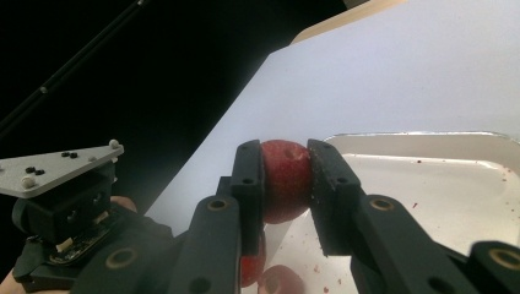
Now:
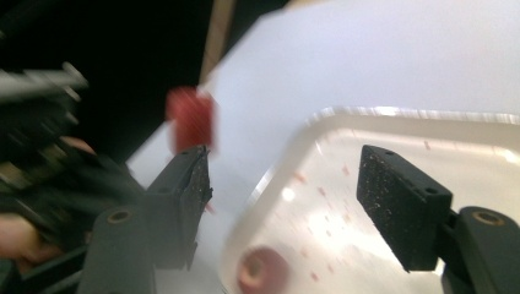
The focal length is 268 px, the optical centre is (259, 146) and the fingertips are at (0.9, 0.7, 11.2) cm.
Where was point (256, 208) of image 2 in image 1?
[273, 232]
